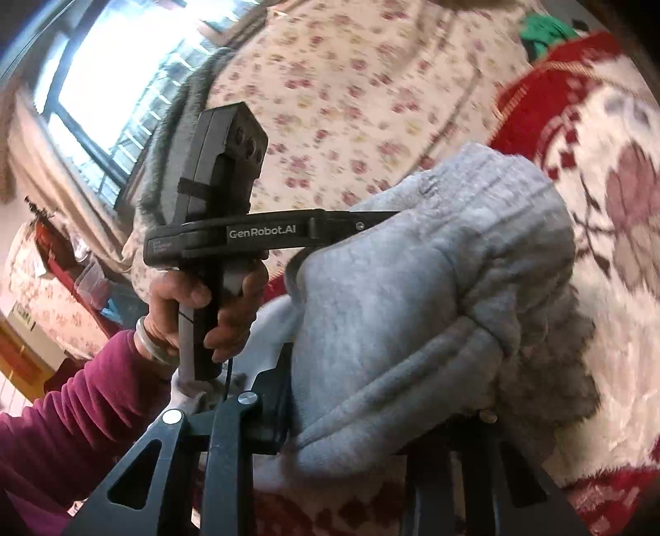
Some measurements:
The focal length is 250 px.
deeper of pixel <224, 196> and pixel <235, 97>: pixel <235, 97>
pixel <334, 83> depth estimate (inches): 15
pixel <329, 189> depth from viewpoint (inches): 18
